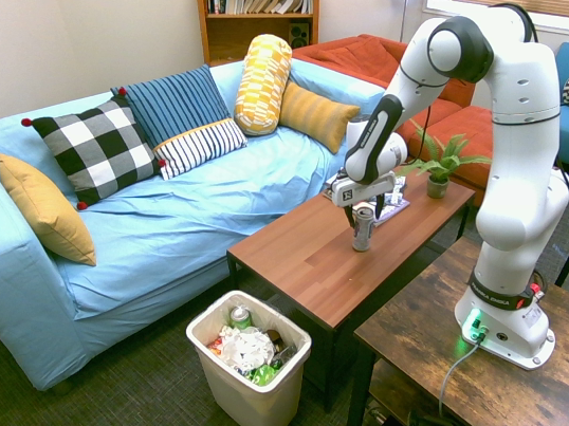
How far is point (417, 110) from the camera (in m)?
0.918
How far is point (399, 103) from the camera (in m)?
0.905
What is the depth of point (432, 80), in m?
0.861
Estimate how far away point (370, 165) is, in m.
1.008
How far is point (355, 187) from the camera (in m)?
1.214
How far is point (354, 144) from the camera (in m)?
1.128
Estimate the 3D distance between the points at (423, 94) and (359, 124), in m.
0.240
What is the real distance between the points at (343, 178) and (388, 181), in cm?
15.0
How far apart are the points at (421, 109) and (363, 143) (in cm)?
15.3
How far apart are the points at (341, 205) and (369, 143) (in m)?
0.284
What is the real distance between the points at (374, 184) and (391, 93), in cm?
36.9
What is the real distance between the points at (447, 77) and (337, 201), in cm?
47.2
